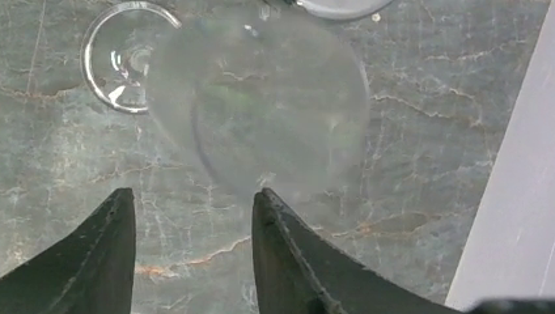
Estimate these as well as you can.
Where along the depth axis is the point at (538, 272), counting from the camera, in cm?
I'd say 47.7 cm.
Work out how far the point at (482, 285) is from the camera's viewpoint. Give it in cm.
The camera is 49.6 cm from the point at (482, 285).
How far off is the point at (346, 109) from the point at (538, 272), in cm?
Around 20.9 cm.
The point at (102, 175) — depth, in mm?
Around 346 mm.
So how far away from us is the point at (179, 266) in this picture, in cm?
Looks like 38.3 cm.
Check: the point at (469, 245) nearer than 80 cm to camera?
Yes
